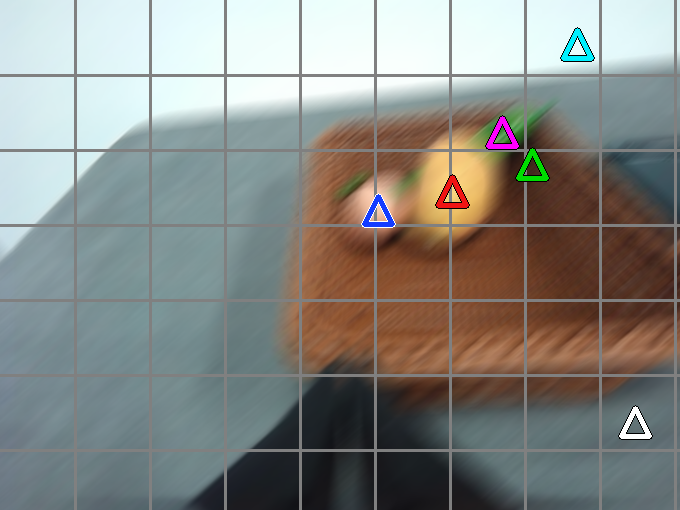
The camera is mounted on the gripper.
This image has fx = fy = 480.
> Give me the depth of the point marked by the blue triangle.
It's about 336mm away.
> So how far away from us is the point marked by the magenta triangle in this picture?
386mm, roughly.
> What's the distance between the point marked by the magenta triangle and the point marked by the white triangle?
I'd say 236mm.
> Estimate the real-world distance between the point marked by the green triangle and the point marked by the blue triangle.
Around 139mm, point to point.
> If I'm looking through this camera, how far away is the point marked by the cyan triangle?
It's roughly 676mm from the lens.
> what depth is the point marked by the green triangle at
Roughly 381mm from the viewpoint.
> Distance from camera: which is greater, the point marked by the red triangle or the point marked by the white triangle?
The point marked by the red triangle lies farther out.
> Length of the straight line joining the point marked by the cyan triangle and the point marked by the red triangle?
It's about 511mm.
